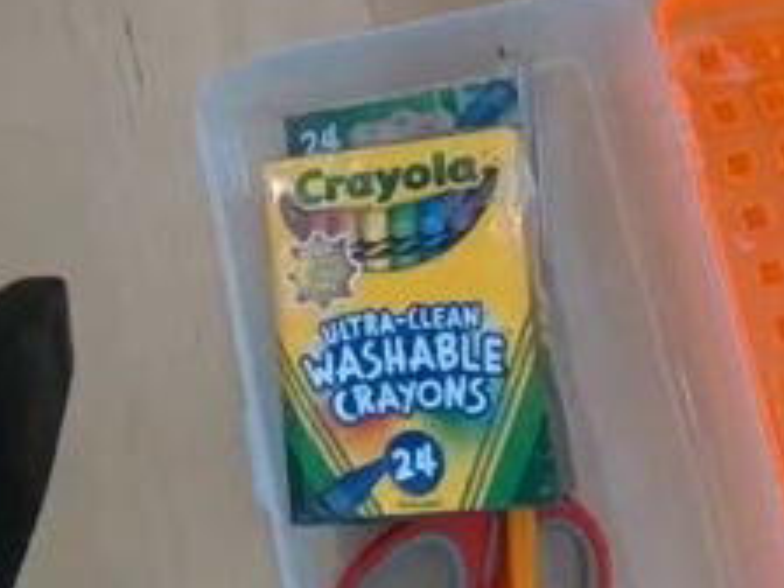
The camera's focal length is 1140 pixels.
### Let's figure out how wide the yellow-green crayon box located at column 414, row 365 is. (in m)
Approx. 0.069 metres

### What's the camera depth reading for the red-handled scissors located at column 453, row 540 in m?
Approx. 0.314 metres

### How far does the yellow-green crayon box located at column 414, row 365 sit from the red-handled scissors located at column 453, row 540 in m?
Approx. 0.058 metres

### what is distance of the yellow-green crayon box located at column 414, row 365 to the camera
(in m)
Approx. 0.293 metres

